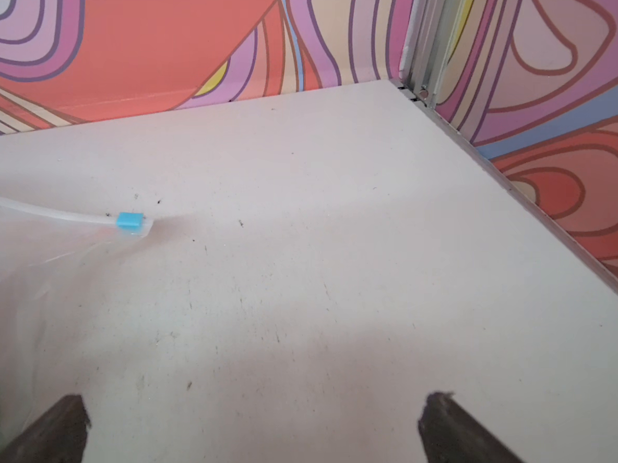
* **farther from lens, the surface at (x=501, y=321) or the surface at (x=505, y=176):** The surface at (x=505, y=176)
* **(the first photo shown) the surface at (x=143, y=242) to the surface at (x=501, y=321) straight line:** 23 centimetres
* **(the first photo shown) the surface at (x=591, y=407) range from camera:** 19 centimetres
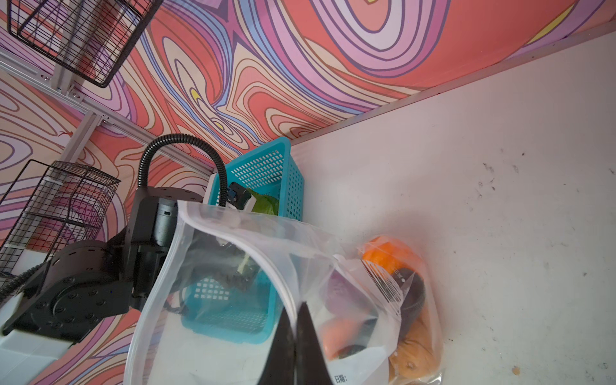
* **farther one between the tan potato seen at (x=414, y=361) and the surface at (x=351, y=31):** The surface at (x=351, y=31)
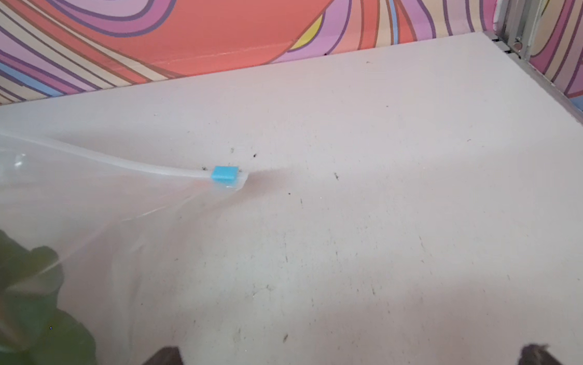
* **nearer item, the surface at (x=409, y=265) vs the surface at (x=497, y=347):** The surface at (x=497, y=347)
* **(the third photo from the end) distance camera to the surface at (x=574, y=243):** 33 centimetres
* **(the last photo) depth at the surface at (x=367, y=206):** 23 centimetres
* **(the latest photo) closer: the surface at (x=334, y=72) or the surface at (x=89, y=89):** The surface at (x=334, y=72)
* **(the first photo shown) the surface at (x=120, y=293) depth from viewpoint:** 21 centimetres
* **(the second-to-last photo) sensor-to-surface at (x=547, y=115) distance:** 29 centimetres
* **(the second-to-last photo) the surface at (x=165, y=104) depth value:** 61 centimetres
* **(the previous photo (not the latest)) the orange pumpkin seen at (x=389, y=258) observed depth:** 25 centimetres
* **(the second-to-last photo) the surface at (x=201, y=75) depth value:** 51 centimetres
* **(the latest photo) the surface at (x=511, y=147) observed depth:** 24 centimetres
